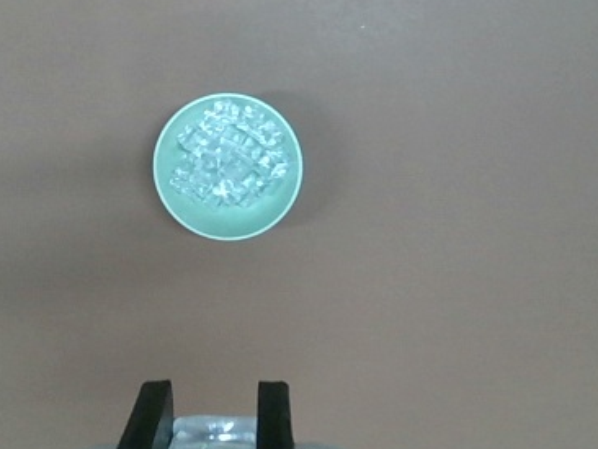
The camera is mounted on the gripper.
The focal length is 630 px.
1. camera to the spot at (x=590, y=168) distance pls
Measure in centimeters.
Around 63.4 cm
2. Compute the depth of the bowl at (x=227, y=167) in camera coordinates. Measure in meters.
Around 0.590 m
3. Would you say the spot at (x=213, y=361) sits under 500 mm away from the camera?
No
